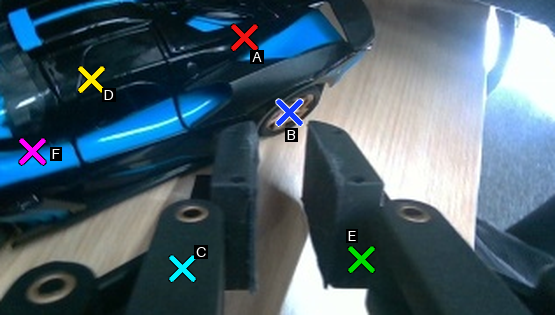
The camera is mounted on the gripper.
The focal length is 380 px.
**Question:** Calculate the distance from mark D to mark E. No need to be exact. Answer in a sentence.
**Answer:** The distance from mark D to mark E is 0.07m.

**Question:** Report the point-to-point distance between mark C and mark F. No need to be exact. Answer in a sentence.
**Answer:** As the crow flies, mark C to mark F is 0.05m.

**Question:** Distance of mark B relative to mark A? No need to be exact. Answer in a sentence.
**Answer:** In the real scene, mark A and mark B are separated by 0.03m, point to point.

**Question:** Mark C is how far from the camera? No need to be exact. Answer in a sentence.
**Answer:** In this image, the depth of mark C is roughly 0.06m.

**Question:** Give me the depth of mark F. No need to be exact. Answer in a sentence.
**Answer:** Seen from the camera, mark F lies at a depth of 0.08m.

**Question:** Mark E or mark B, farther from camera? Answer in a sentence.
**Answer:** Comparing mark E with mark B, the object at greater depth is mark B.

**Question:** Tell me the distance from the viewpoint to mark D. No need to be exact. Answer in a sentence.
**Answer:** The camera sees mark D at a depth of 0.08m.

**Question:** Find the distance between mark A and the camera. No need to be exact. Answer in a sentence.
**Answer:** Mark A appears at a camera distance of 0.09m.

